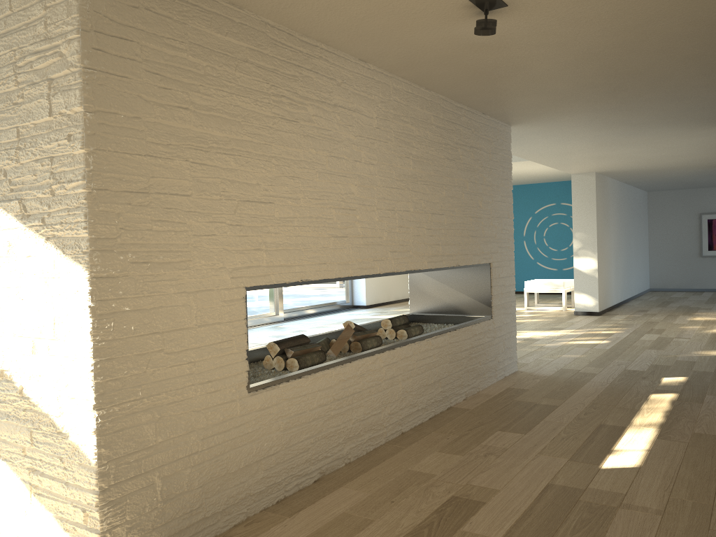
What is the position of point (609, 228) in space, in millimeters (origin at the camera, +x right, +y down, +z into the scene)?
(3682, -462, 9083)

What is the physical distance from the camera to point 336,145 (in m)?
2.89

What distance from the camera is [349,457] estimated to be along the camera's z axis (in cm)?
294

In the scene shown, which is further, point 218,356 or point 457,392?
point 457,392

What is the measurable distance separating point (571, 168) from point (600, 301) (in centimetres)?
194

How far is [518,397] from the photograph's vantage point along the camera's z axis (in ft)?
13.4

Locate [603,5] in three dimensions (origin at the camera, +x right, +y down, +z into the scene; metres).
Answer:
(0.98, -1.02, 2.48)

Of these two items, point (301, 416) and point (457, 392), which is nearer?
point (301, 416)

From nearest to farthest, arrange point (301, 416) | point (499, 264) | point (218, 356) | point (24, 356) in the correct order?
point (24, 356)
point (218, 356)
point (301, 416)
point (499, 264)

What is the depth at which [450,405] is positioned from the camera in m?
3.90

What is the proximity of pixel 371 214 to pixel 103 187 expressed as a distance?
153cm

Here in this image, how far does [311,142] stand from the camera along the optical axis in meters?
2.73

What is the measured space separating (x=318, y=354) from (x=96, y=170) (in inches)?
64.4

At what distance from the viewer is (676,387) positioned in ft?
13.9

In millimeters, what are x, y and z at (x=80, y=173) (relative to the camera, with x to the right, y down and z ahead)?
(-823, -257, 1837)

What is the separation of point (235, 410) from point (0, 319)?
86cm

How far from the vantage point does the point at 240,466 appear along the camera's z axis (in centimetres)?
233

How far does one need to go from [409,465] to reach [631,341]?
4.16m

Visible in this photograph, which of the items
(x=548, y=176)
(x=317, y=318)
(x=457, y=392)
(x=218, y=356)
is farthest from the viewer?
(x=548, y=176)

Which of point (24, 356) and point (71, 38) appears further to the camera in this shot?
point (24, 356)

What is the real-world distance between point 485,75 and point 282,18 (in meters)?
1.39

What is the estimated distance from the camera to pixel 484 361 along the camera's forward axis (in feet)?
14.4

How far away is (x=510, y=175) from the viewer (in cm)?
491
